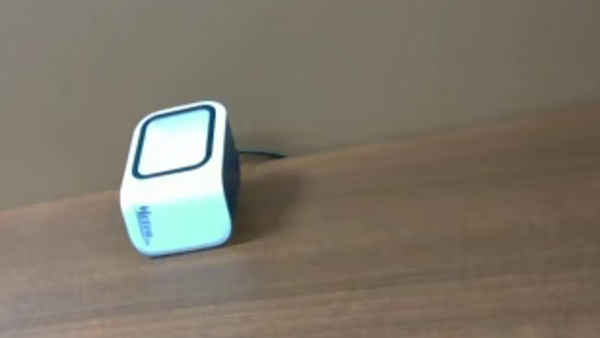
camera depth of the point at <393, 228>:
18.9 inches
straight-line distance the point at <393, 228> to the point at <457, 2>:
8.6 inches
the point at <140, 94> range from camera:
24.6 inches
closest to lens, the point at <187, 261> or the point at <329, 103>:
the point at <187, 261>
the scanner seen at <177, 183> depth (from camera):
19.6 inches
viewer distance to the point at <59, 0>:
23.1 inches
